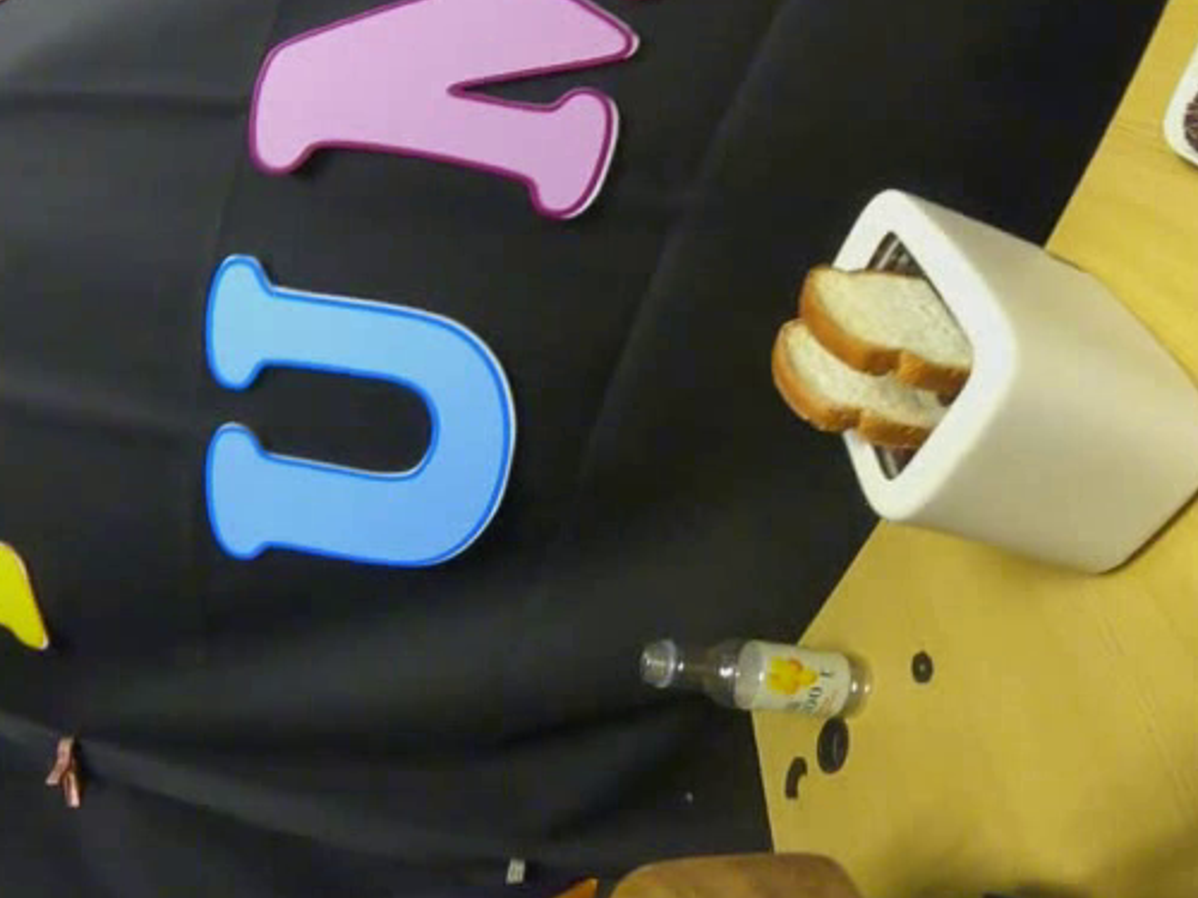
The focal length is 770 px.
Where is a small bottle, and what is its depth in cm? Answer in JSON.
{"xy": [758, 674], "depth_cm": 60.8}
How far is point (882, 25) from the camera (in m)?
0.442
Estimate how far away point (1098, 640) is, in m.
0.399
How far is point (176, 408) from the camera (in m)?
0.581
